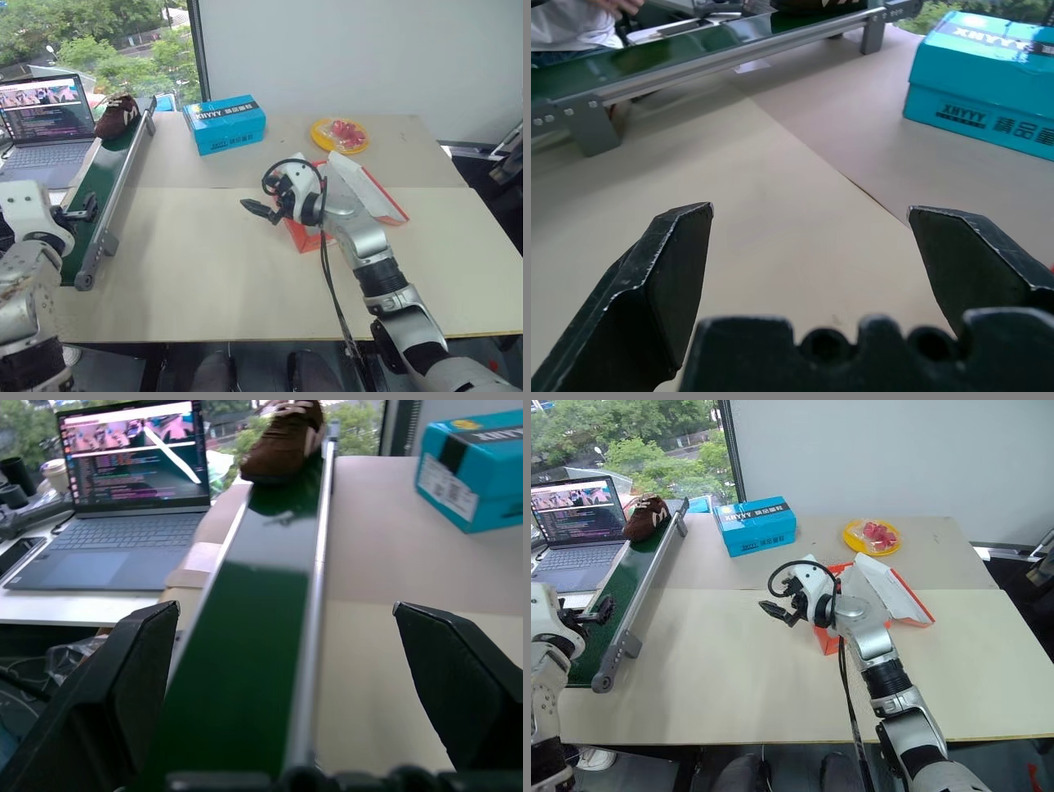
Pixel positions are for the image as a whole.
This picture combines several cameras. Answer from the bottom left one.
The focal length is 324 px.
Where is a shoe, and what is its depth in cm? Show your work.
Location: (282, 436)
Edges: (264, 431), (311, 454)
Span in pixels = sqrt((311 - 264)^2 + (454 - 431)^2) = 52 px
Actual span: about 6.4 cm
Distance = focal length * actual span / span in pixels = 324 * 6.4 / 52 = 39.9 cm
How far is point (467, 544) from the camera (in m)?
0.36
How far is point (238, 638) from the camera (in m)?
0.21
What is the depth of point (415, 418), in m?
0.65
